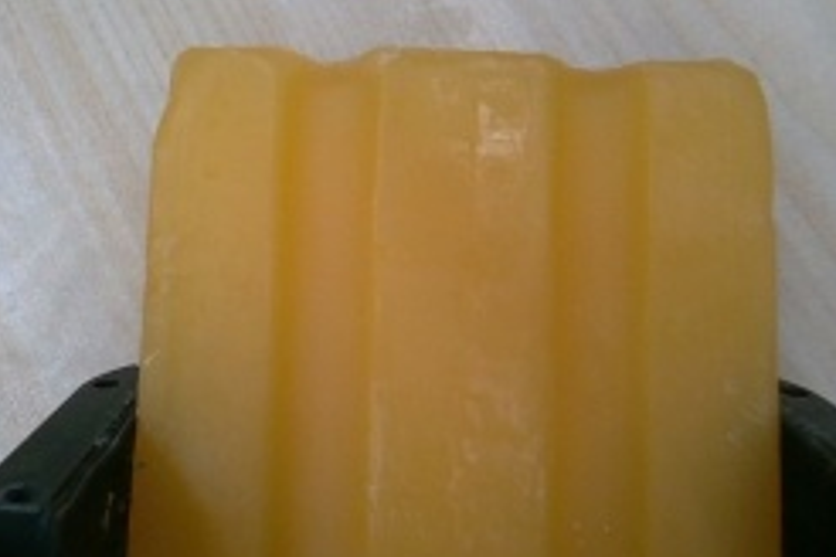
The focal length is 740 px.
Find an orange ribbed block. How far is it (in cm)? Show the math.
Pixel: (457, 545)
Opposite edges: (141, 404), (773, 404)
Size in the image = 773 − 141 = 632 px
True size ≈ 6.8 cm
Distance from the camera = focal length × true size / size in the image = 740 × 6.8 / 632 = 8.0 cm
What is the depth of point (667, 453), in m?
0.077
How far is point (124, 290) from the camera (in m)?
0.113
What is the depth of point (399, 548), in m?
0.075
